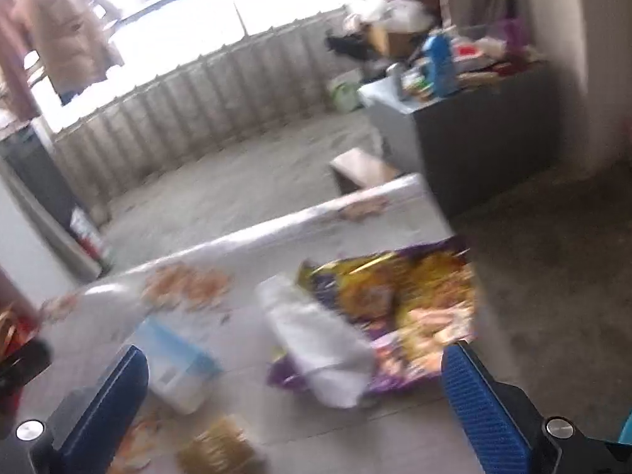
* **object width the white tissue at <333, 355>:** 2.8 inches
